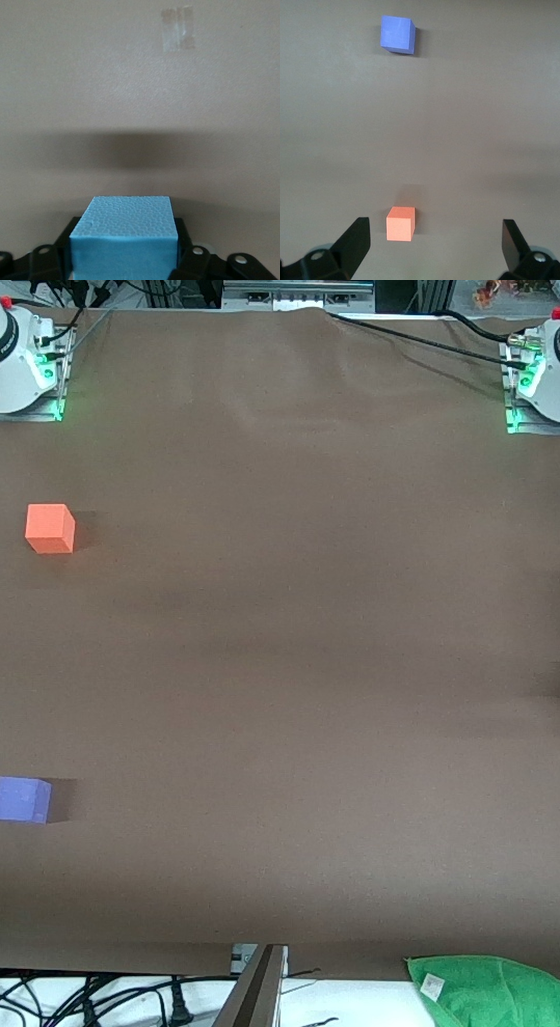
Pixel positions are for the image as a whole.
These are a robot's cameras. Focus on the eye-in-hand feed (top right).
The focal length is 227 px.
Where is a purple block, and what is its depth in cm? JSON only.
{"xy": [397, 34], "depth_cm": 46.1}
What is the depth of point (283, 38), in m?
0.514
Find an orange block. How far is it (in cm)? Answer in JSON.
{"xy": [401, 223], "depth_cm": 55.2}
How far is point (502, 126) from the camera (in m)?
0.556
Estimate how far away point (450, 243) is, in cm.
62.5
